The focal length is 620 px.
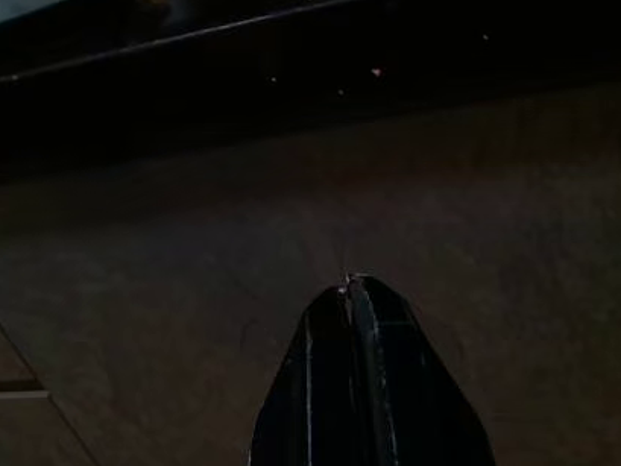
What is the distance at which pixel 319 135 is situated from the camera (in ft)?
1.008

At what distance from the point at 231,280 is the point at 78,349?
15.2cm

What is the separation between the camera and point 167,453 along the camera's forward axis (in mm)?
504

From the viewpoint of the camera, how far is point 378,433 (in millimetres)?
73

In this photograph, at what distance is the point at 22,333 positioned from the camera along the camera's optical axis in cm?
45.0

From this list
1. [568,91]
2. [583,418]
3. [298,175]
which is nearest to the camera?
[568,91]

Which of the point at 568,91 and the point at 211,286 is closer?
the point at 568,91

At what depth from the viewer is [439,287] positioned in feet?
1.153

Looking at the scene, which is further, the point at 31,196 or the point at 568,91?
the point at 31,196

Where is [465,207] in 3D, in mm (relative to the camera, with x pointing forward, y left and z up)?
(317, -80, 14)

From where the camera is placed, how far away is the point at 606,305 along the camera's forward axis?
338mm

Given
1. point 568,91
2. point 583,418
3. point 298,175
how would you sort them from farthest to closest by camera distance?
1. point 583,418
2. point 298,175
3. point 568,91

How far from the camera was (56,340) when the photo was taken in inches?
17.60

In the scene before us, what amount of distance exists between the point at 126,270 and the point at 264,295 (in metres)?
0.091

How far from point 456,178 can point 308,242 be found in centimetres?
9.1

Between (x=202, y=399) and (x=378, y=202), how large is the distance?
222 mm

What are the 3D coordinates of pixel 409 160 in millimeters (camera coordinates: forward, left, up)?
(306, -49, 37)

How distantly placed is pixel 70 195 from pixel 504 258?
253 mm

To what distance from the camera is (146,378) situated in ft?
1.483

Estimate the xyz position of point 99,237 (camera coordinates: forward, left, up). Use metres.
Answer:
(0.378, 0.131, -0.003)

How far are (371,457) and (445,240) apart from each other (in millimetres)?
270

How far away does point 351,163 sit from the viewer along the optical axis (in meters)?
0.314

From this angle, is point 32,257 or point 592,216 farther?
point 32,257
